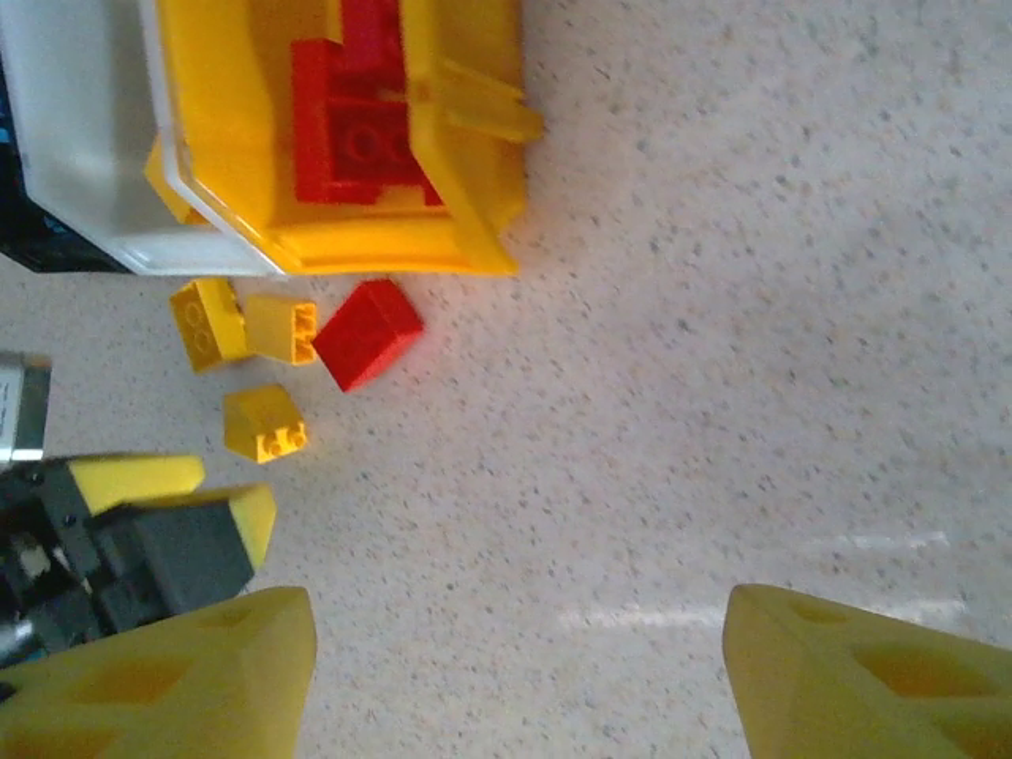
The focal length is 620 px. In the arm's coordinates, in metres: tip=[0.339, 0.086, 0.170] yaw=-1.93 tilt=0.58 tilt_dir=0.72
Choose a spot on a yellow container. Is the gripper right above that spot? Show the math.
Yellow container: at (223, 51)
Spot straight below the gripper: (732, 402)
Offset right in the picture ≈ -0.184 m
Offset up in the picture ≈ 0.135 m
Picture right, in the arm's axes = (cos(yaw), sin(yaw)) = (cos(-1.93), sin(-1.93)) = (-0.352, -0.936)
Picture up, in the arm's axes = (-sin(yaw), cos(yaw)) = (0.936, -0.352)
Move = offset right * picture right + offset up * picture up = -0.184 * (-0.352, -0.936) + 0.135 * (0.936, -0.352) = (0.191, 0.125) m
New position = tip + move = (0.339, 0.086) + (0.191, 0.125) = (0.530, 0.211) m
Distance to move = sqrt(0.191^2 + 0.125^2) = 0.228 m
Lined up (within 0.02 m)? 0.228 >= 0.02, so no
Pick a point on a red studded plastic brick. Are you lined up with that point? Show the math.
Red studded plastic brick: at (377, 323)
Spot straight below the gripper: (732, 402)
Offset right in the picture ≈ -0.151 m
Offset up in the picture ≈ 0.026 m
Picture right, in the arm's axes = (cos(yaw), sin(yaw)) = (cos(-1.93), sin(-1.93)) = (-0.352, -0.936)
Picture up, in the arm's axes = (-sin(yaw), cos(yaw)) = (0.936, -0.352)
Move = offset right * picture right + offset up * picture up = -0.151 * (-0.352, -0.936) + 0.026 * (0.936, -0.352) = (0.077, 0.132) m
New position = tip + move = (0.339, 0.086) + (0.077, 0.132) = (0.416, 0.218) m
Distance to move = sqrt(0.077^2 + 0.132^2) = 0.153 m
Lined up (within 0.02 m)? 0.153 >= 0.02, so no
